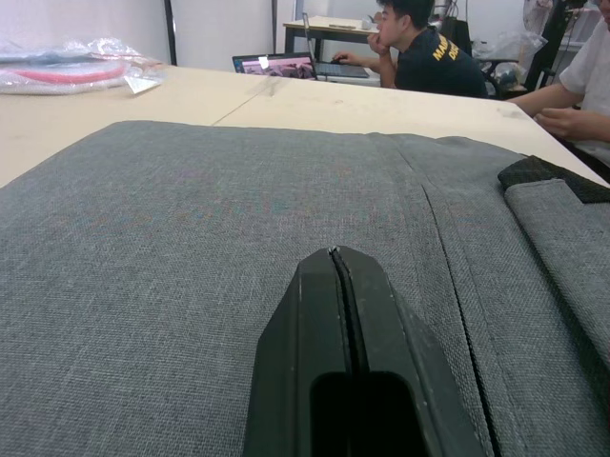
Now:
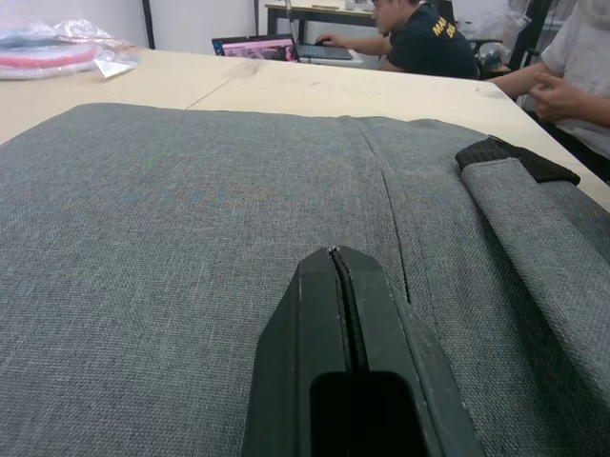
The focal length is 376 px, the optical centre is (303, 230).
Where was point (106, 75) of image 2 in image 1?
[135, 91]
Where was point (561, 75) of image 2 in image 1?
[582, 96]
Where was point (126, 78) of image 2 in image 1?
[153, 94]
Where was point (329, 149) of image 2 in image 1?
[369, 168]
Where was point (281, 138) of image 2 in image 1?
[321, 156]
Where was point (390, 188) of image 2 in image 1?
[436, 207]
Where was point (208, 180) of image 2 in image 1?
[255, 196]
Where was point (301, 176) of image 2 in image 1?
[346, 194]
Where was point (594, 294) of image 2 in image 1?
out of view
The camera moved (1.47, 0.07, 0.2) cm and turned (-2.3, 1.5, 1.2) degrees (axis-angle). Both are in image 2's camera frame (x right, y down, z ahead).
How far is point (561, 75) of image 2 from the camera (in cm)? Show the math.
In image 1: (582, 96)
Lens distortion: too large to triangulate
Estimated depth ≈ 93.2 cm
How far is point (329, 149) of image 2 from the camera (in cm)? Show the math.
In image 1: (369, 168)
Lens distortion: small
Corrected for the turn = (369, 168) rotated by (2.3, -1.5, -1.2) degrees = (358, 151)
Parallax in x = 358 − 329 = 29 px
Pixels from centre = 358 − 303 = 55 px
Depth = (focal length × move right − pixels from centre × move ahead) ÷ parallax = (376 × 1.47 − 55 × 0.2) ÷ 29 = (552.72 − 11) ÷ 29 = 541.72 ÷ 29 = 18.7 cm
